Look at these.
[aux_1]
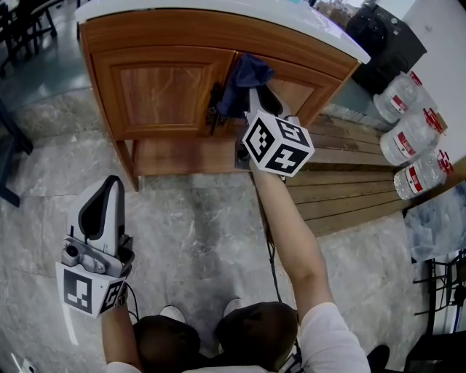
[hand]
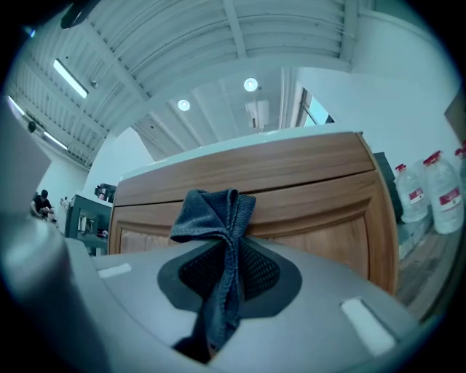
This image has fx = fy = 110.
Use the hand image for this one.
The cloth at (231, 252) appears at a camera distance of eighty-seven millimetres.
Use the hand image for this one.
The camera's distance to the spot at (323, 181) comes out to one hundred eighteen millimetres.
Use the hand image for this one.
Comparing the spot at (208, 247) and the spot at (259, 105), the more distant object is the spot at (259, 105).
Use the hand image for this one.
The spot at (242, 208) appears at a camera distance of ninety-nine millimetres.
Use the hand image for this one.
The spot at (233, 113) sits five thousand four hundred sixty-three millimetres from the camera.
